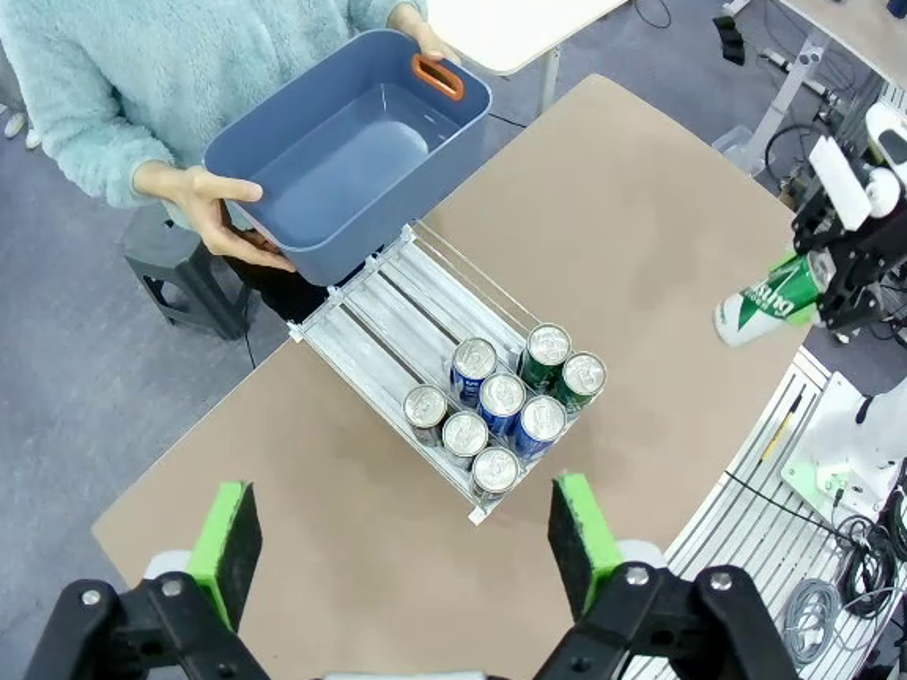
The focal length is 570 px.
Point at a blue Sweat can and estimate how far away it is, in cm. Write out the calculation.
Position in the image: (503, 392)
Opposite edges: (479, 395), (519, 411)
Size in pixels = √((519 − 479)² + (411 − 395)²) = 43 px
Physical size ≈ 4.7 cm
Depth = focal length × physical size / size in pixels = 570 × 4.7 / 43 = 62.3 cm
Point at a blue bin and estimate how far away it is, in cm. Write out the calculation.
Position in the image: (366, 140)
Opposite edges: (256, 225), (459, 68)
Size in pixels = √((459 − 256)² + (225 − 68)²) = 257 px
Physical size ≈ 30.1 cm
Depth = focal length × physical size / size in pixels = 570 × 30.1 / 257 = 66.8 cm
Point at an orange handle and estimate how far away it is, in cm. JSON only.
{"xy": [432, 73], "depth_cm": 65.3}
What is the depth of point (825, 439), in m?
0.770
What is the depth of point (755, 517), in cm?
77.8
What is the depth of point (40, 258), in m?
1.991
